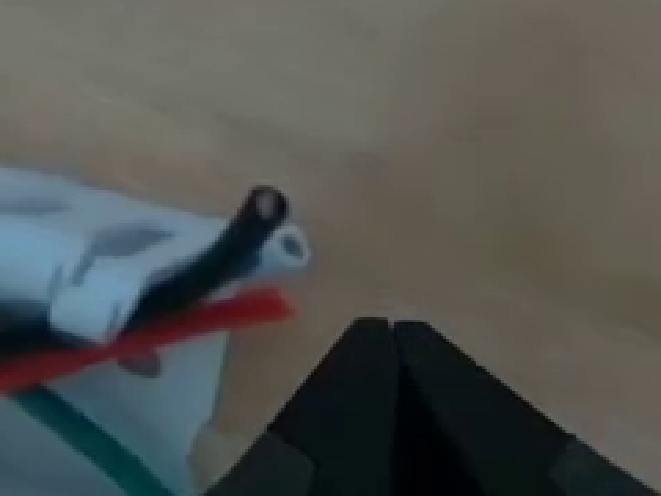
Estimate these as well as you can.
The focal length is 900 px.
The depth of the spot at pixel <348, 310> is 13.8 cm.
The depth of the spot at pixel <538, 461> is 7.0 cm.
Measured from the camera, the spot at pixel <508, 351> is 13.4 cm away.
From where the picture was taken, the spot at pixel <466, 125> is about 13.0 cm away.
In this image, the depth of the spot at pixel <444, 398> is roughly 8.3 cm.
